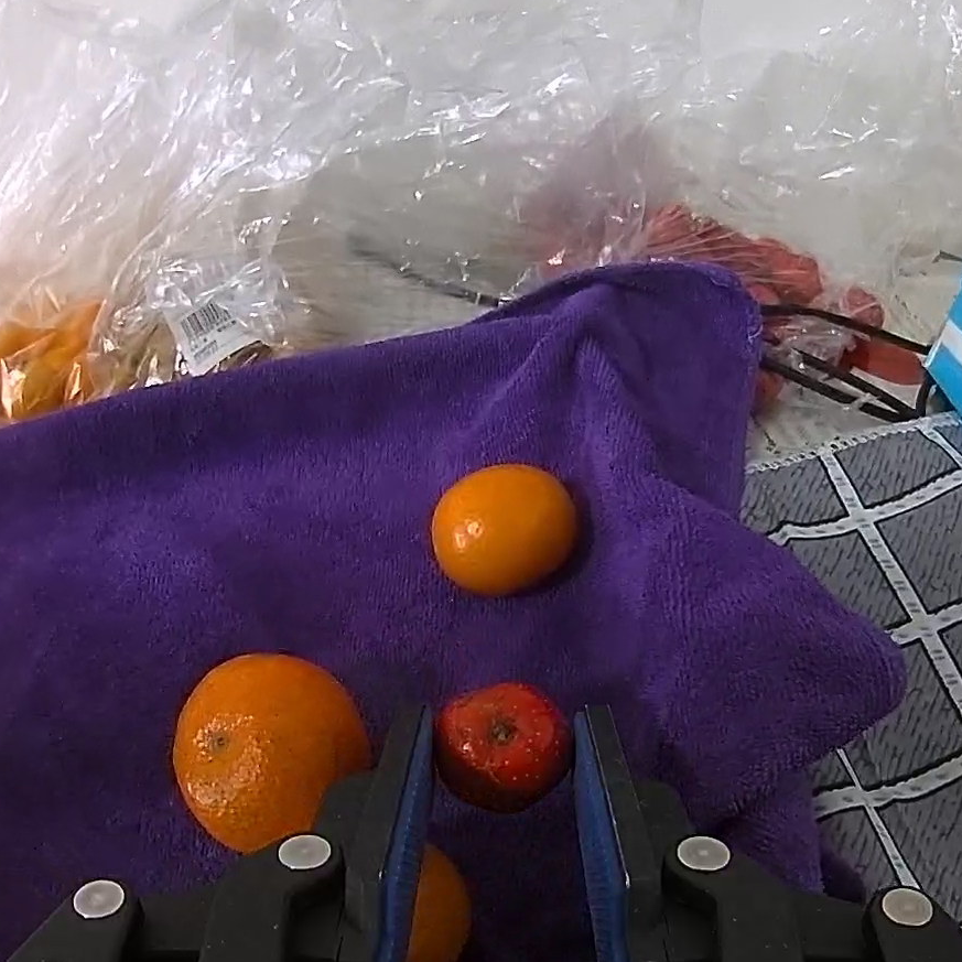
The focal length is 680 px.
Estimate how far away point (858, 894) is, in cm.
10.3
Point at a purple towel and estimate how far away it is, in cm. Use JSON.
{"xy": [40, 584], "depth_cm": 19.1}
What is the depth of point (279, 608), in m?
0.175
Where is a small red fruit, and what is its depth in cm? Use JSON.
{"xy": [499, 738], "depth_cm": 11.0}
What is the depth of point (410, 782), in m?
0.095
